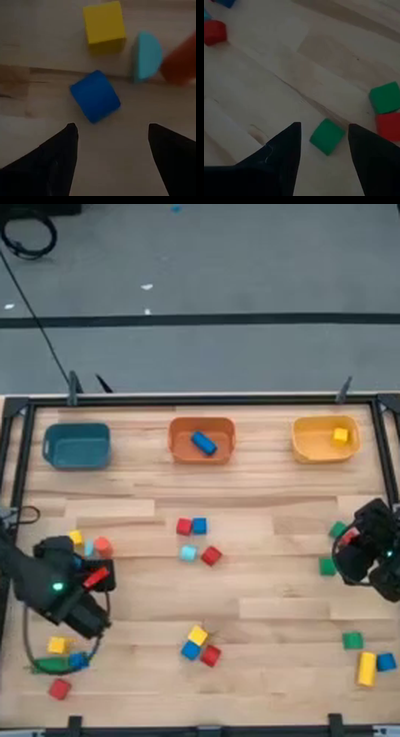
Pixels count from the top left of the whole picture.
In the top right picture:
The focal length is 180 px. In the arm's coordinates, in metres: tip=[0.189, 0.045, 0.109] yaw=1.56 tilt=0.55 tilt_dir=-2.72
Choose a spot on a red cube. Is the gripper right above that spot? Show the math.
Red cube: pixel (393, 126)
Going straight down, the gripper lands at: (341, 126)
Offset right in the picture: about 0.057 m
Offset up in the picture: about 0.001 m
Picture right, in the arm's axes = (cos(yaw), sin(yaw)) = (cos(1.56), sin(1.56)) = (0.011, 1.000)
Picture up, in the arm's axes = (-sin(yaw), cos(yaw)) = (-1.000, 0.011)
Move = offset right * picture right + offset up * picture up = 0.057 * (0.011, 1.000) + 0.001 * (-1.000, 0.011) = (0.000, 0.057) m
Goal = tip + move = (0.189, 0.045) + (0.000, 0.057) = (0.189, 0.102) m
Distance to move = sqrt(0.000^2 + 0.057^2) = 0.057 m
Lined up (within 0.02 m)? 0.057 >= 0.02, so no
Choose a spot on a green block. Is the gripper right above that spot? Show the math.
Green block: pixel (327, 136)
Going straight down, the gripper lands at: (341, 126)
Offset right in the picture: about -0.016 m
Offset up in the picture: about -0.012 m
Picture right, in the arm's axes = (cos(yaw), sin(yaw)) = (cos(1.56), sin(1.56)) = (0.011, 1.000)
Picture up, in the arm's axes = (-sin(yaw), cos(yaw)) = (-1.000, 0.011)
Move = offset right * picture right + offset up * picture up = -0.016 * (0.011, 1.000) + (-0.012) * (-1.000, 0.011) = (0.012, -0.016) m
Goal = tip + move = (0.189, 0.045) + (0.012, -0.016) = (0.201, 0.029) m
Distance to move = sqrt(0.012^2 + (-0.016)^2) = 0.02000 m
Lined up (within 0.02 m)? 0.02000 >= 0.02, so no
